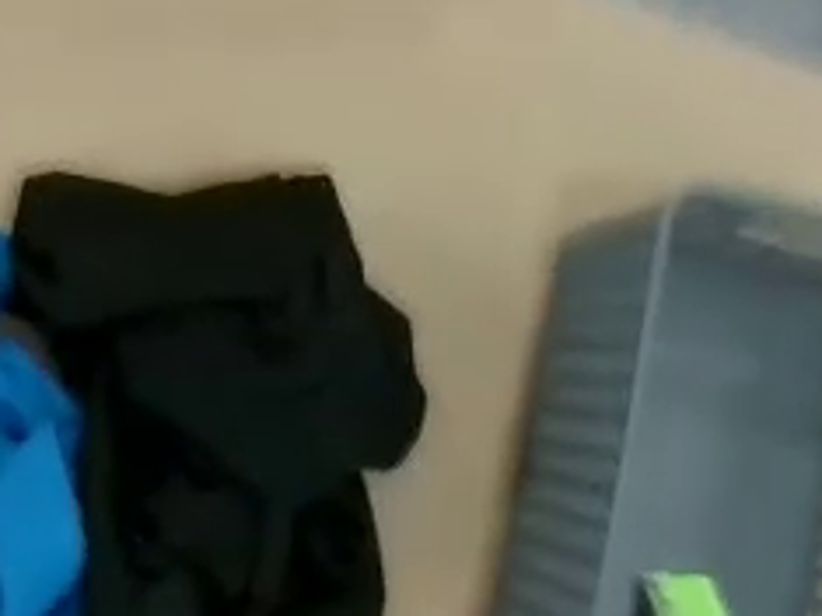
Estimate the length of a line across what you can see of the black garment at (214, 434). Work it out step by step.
Real size ≈ 15.3 cm
Endpoints: (82, 461), (422, 393)
Size in pixels = √((422 − 82)² + (461 − 393)²) = 347 px
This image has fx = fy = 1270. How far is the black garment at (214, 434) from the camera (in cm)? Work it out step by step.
Depth = focal length × real size / size in pixels = 1270 × 15.3 / 347 = 56.0 cm
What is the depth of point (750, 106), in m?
0.729
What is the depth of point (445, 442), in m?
0.670
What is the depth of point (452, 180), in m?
0.675
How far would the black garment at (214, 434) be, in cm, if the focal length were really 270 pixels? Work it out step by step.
Depth = focal length × real size / size in pixels = 270 × 15.3 / 347 = 11.9 cm
